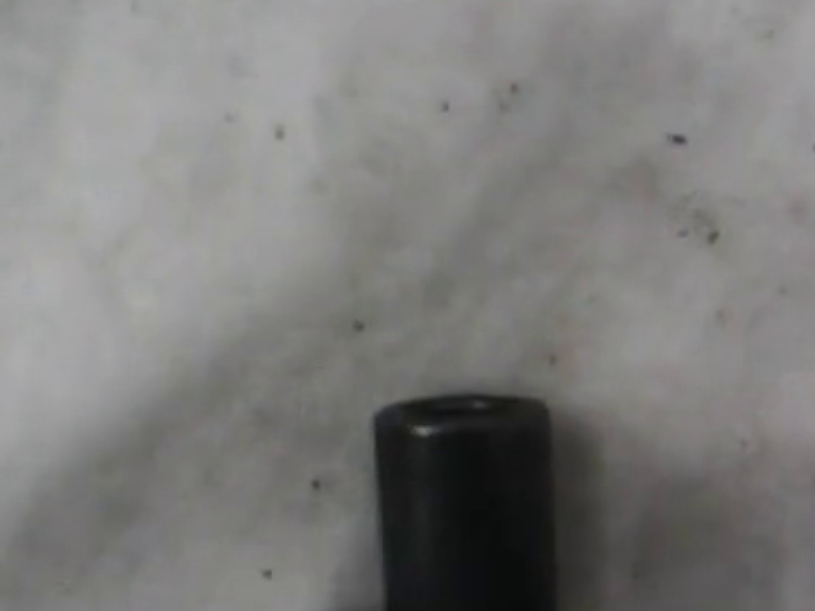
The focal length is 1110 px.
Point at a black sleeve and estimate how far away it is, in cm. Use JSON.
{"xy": [469, 575], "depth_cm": 10.5}
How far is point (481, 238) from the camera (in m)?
0.114
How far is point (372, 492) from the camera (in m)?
0.117
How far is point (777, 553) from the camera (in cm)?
12.5
